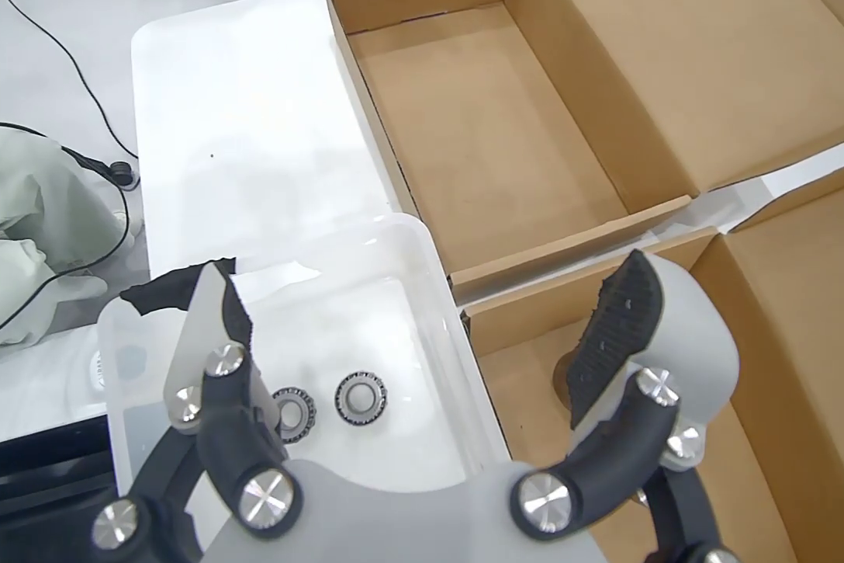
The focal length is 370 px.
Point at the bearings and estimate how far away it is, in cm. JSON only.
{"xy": [361, 396], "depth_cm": 27.5}
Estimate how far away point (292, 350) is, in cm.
29.0
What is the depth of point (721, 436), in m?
0.274
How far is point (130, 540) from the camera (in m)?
0.061
